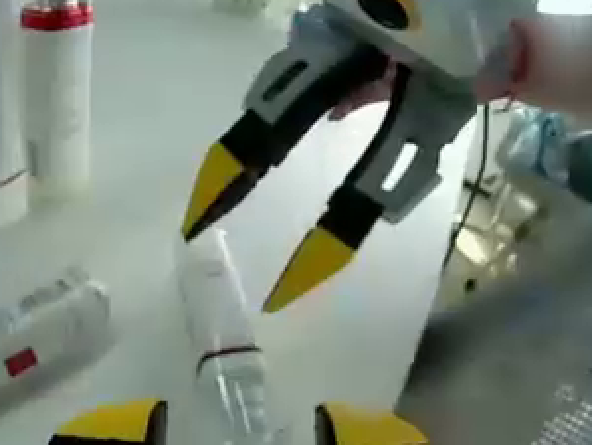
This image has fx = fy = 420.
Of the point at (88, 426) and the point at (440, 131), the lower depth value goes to the point at (88, 426).
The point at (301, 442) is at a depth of 8.5 inches.
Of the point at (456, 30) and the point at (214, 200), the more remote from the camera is the point at (214, 200).
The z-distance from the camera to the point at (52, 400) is 7.1 inches.
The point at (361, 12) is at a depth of 5.7 inches.
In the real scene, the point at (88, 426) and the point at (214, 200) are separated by 5.1 inches, point to point.
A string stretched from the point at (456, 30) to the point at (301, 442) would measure 8.5 inches.
